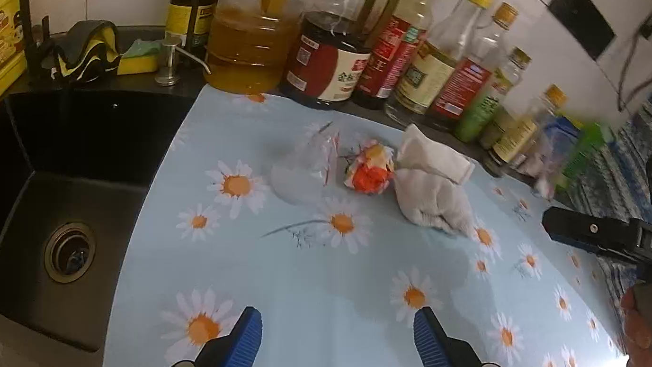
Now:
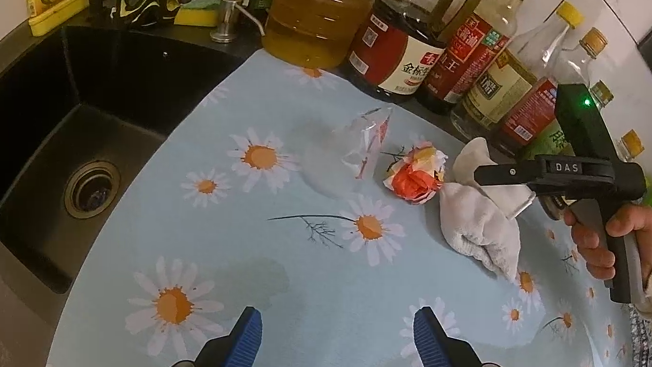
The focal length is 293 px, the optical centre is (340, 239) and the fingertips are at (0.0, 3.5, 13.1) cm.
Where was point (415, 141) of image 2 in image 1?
[360, 140]
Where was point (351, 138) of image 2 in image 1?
[313, 154]
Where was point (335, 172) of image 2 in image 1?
[304, 184]
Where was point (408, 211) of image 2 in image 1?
[369, 202]
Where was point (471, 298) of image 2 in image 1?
[440, 260]
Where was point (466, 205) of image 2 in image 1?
[417, 185]
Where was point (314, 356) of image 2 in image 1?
[328, 338]
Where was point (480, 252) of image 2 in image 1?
[438, 221]
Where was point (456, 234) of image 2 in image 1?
[415, 211]
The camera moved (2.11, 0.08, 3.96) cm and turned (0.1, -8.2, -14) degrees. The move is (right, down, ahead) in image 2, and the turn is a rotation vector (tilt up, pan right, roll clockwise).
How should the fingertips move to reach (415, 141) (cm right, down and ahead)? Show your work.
Same point in image 1: (360, 140)
Lens distortion: too large to triangulate
Depth by eye ≈ 31.1 cm
Right of the camera ≈ 8.5 cm
Down from the camera ≈ -11.0 cm
From the fingertips = (right, down, depth) − fingertips = (8.5, -11.0, 31.1) − (0.0, 3.5, 13.1) = (8.5, -14.5, 18.0) cm
Between the fingers? no
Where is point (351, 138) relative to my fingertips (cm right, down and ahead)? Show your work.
Same point in image 1: (313, 154)
Lens distortion: small
Corrected for the turn = (313, 154) rotated by (-0.1, 8.2, 14) degrees = (376, 155)
Parallax in x = 376 − 351 = 25 px
Pixels from centre = 376 − 340 = 36 px
Depth = (focal length × move right − pixels from centre × move ahead) / parallax = (293 × 2.11 − 36 × 3.96) / 25 = (618.23 − 142.56) / 25 = 475.67 / 25 = 19.0 cm
Right of the camera ≈ 0.8 cm
Down from the camera ≈ -6.8 cm
From the fingertips = (right, down, depth) − fingertips = (0.8, -6.8, 19.0) − (0.0, 3.5, 13.1) = (0.8, -10.3, 5.9) cm
Between the fingers? no
